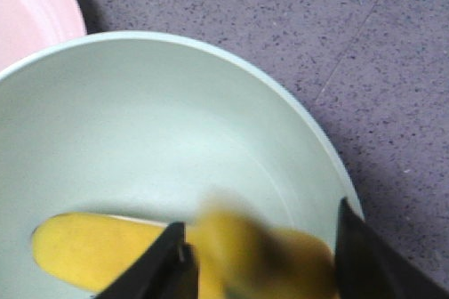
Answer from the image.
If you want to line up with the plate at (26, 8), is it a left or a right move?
Looks like left.
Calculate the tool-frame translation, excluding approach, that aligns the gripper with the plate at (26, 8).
You'd move 14.5 centimetres to the left and 4.7 centimetres up.
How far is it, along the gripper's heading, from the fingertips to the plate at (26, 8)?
That'd be 18.2 centimetres.
